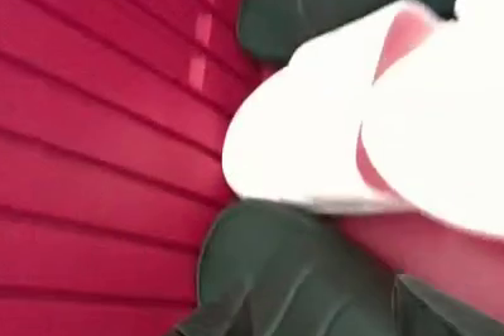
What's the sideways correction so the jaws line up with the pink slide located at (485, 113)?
From here, 5.9 centimetres right.

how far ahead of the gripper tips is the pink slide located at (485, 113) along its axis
4.9 centimetres.

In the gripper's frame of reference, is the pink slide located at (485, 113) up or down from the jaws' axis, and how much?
4.1 centimetres up in the wrist view.

